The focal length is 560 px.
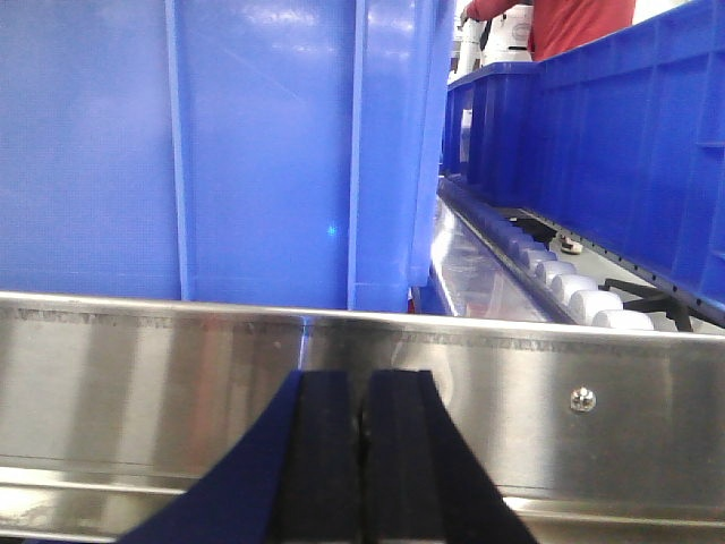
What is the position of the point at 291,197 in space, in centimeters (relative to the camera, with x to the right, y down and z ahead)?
(-2.3, -2.0, 23.1)

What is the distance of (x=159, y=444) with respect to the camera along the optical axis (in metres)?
0.223

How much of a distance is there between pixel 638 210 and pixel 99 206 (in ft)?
1.130

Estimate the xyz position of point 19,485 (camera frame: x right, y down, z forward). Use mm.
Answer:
(-134, 98, 231)

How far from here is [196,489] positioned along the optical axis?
0.075 meters

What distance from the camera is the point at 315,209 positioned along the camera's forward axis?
0.233 meters

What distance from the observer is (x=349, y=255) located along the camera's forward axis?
23.7 cm

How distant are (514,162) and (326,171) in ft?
1.609

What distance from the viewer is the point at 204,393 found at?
222mm

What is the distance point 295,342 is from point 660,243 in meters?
0.273

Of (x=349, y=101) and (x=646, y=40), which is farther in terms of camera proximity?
(x=646, y=40)

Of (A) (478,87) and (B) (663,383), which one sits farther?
(A) (478,87)

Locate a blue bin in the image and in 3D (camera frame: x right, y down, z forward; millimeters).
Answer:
(228, 147), at (-47, -39, 224)

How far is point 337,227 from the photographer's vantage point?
234 mm

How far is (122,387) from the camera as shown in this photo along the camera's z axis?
0.728ft

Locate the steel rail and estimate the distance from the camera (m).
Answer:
[137,384], 0.222 m

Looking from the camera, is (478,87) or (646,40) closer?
(646,40)

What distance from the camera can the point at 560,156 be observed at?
54.4 cm

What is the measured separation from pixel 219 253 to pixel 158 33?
8.8 centimetres
